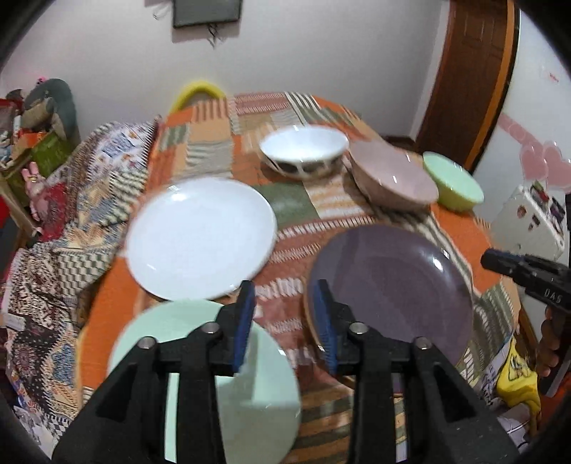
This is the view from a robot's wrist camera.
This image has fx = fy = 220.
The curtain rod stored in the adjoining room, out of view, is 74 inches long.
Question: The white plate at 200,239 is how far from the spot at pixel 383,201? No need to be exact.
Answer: About 24 cm

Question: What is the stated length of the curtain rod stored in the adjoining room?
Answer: The curtain rod is stated to be 74 inches long.

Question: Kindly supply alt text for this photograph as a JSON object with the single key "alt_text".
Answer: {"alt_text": "Plates and bowls in assorted colours arranged on a patchwork covering, with black gripper fingers in the foreground"}

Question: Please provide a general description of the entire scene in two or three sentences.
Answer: Several plates and bowls in white, pale green, dark purple and dusky pink are laid out on a colourful patchwork covering. Black gripper fingers reach in from the bottom edge of the view, and another dark mechanical part is visible at the right. The background contains a pale wall, a brown wooden upright and assorted items at the left.

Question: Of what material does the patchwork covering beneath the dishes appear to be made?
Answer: It appears to be made of fabric.

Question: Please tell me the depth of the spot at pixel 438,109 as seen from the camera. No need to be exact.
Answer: About 155 cm

